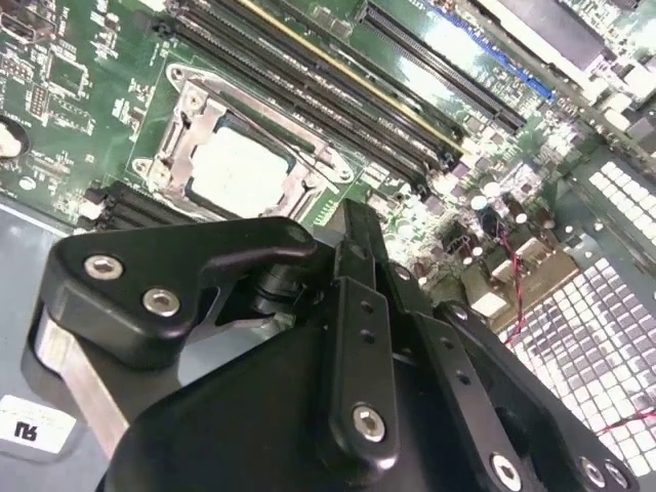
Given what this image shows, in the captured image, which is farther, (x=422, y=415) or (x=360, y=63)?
(x=360, y=63)

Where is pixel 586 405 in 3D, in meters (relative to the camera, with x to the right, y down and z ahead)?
(0.109, 0.067, 0.167)

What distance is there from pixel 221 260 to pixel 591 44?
0.117 m

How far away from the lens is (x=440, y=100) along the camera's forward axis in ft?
0.628

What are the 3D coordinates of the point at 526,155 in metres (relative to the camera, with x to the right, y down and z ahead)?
(0.102, -0.045, 0.206)

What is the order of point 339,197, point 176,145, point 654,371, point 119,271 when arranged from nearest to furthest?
point 119,271
point 654,371
point 176,145
point 339,197

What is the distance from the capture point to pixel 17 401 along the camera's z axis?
0.173 metres

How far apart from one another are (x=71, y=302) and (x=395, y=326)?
7.2 cm

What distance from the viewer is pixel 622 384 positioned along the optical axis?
15.8 centimetres

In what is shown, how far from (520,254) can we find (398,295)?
144mm

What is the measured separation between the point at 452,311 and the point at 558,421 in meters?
0.038

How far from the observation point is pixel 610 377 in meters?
0.164

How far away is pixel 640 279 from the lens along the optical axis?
17.1cm

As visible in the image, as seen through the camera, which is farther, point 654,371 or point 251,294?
point 654,371

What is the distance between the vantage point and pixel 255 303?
10.8 centimetres

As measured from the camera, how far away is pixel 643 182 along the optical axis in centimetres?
16.9

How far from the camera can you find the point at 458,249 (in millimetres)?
228
